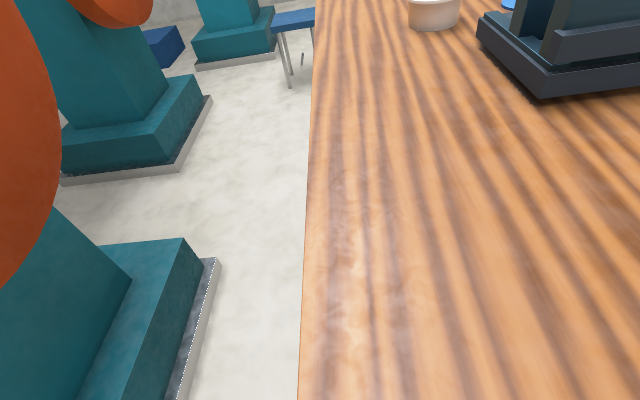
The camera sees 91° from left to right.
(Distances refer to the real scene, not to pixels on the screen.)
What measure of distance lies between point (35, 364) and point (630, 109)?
1472 mm

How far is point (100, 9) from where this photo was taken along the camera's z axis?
1.593m

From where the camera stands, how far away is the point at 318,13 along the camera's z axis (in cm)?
133.7

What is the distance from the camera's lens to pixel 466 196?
50.1 centimetres

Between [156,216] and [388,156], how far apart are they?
1728mm

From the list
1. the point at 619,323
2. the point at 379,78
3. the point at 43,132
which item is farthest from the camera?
the point at 379,78

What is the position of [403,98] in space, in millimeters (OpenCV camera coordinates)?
(196, -238, 742)

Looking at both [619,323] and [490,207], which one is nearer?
[619,323]

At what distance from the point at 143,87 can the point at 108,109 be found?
0.272m

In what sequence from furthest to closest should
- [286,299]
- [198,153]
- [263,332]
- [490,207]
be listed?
[198,153] > [286,299] > [263,332] > [490,207]

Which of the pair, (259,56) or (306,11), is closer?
(306,11)

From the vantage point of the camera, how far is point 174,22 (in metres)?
5.306

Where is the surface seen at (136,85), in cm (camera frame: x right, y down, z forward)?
(-123.5, -77.1, 213.2)

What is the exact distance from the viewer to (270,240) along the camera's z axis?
1.639 metres

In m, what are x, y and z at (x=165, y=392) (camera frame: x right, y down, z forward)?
(-0.543, 0.677, 1.113)

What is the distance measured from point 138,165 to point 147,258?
3.845 ft

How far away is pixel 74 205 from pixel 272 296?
1.640 m

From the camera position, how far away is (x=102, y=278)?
3.516 feet

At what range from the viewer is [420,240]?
45.6cm

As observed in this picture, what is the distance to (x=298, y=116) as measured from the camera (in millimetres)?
2487

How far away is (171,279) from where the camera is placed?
121.8cm

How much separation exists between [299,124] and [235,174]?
652 mm

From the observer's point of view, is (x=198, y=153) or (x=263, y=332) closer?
(x=263, y=332)
